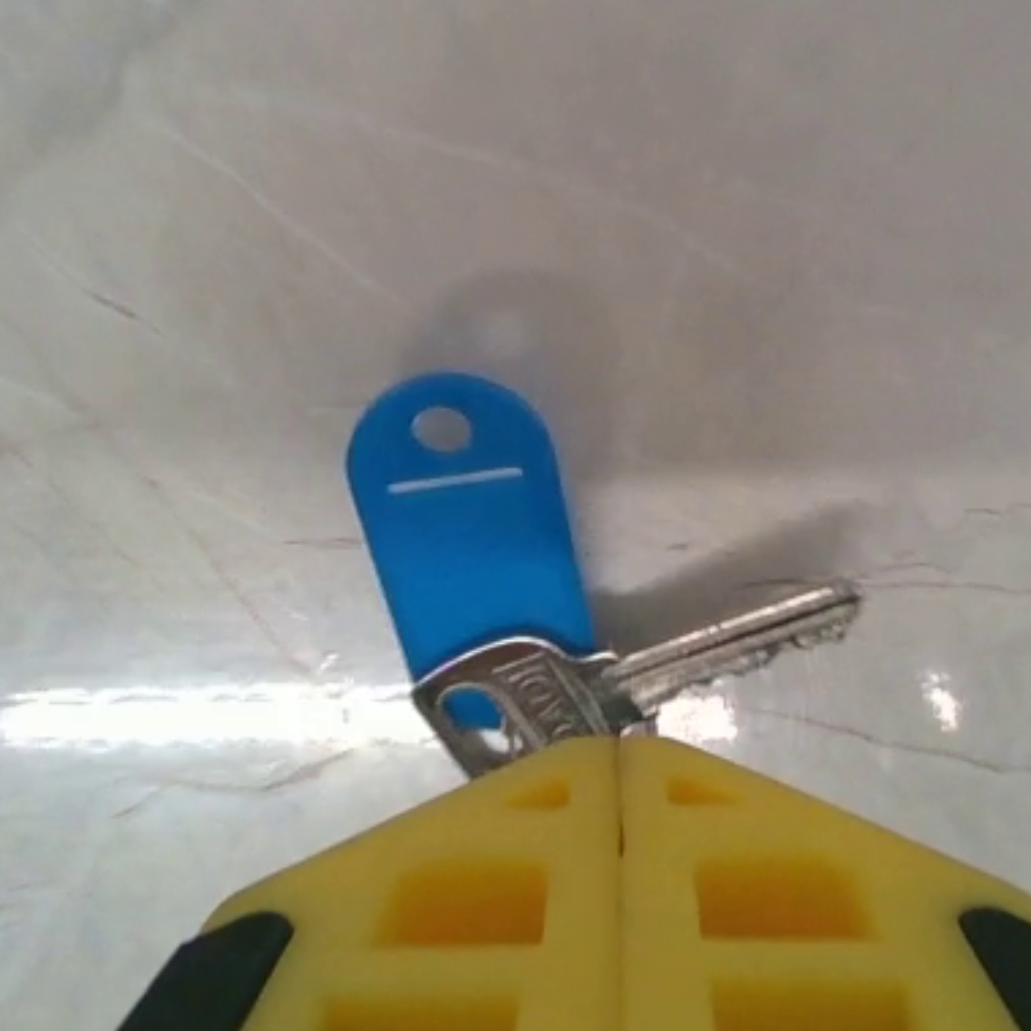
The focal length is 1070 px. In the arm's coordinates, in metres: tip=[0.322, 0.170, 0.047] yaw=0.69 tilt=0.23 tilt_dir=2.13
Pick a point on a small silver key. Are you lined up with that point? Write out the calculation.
Small silver key: pixel (643, 670)
Going straight down, the gripper lands at: (609, 634)
Gap right in the image ≈ 0.004 m
Gap up in the image ≈ -0.006 m
Image right, in the arm's axes = (cos(yaw), sin(yaw)) = (cos(0.69), sin(0.69)) = (0.771, 0.637)
Image up, in the arm's axes = (-sin(yaw), cos(yaw)) = (-0.637, 0.771)
Move = gap right × image right + gap up × image up = 0.004 × (0.771, 0.637) + (-0.006) × (-0.637, 0.771) = (0.007, -0.002) m
Target = tip + move = (0.322, 0.170) + (0.007, -0.002) = (0.329, 0.168) m
Length of the move = √(0.007² + (-0.002)²) = 0.007 m
Lined up (within 0.02 m)? 0.007 < 0.02, so yes
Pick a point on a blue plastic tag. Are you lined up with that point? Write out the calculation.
Blue plastic tag: pixel (458, 526)
Going straight down, the gripper lands at: (609, 634)
Gap right in the image ≈ -0.016 m
Gap up in the image ≈ 0.015 m
Image right, in the arm's axes = (cos(yaw), sin(yaw)) = (cos(0.69), sin(0.69)) = (0.771, 0.637)
Image up, in the arm's axes = (-sin(yaw), cos(yaw)) = (-0.637, 0.771)
Move = gap right × image right + gap up × image up = -0.016 × (0.771, 0.637) + 0.015 × (-0.637, 0.771) = (-0.022, 0.001) m
Target = tip + move = (0.322, 0.170) + (-0.022, 0.001) = (0.300, 0.171) m
Length of the move = √((-0.022)² + 0.001²) = 0.022 m
Lined up (within 0.02 m)? 0.022 ≥ 0.02, so no
